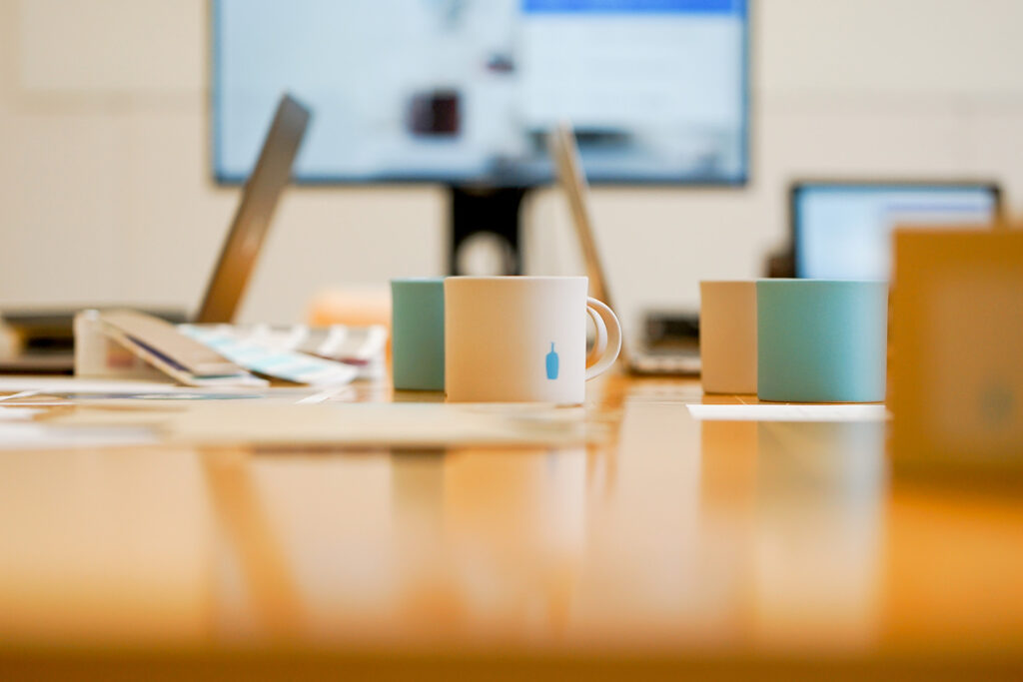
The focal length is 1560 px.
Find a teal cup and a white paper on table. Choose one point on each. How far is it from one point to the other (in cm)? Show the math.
Teal cup: at (821, 341), depth: about 102.2 cm
White paper on table: at (789, 411), depth: about 97.2 cm
Gap across the image: about 5.4 cm
Depth gap = 102.2 - 97.2 = 5.0 cm
Distance = sqrt(gap across the image^2 + depth gap^2) = sqrt(5.4^2 + 5.0^2) = 7.4 cm
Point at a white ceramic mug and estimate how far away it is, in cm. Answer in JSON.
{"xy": [523, 340], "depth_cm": 97.5}
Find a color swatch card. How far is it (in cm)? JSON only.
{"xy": [270, 356], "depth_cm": 123.4}
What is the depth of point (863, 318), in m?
1.01
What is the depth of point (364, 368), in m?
1.29
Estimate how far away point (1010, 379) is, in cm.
74.6
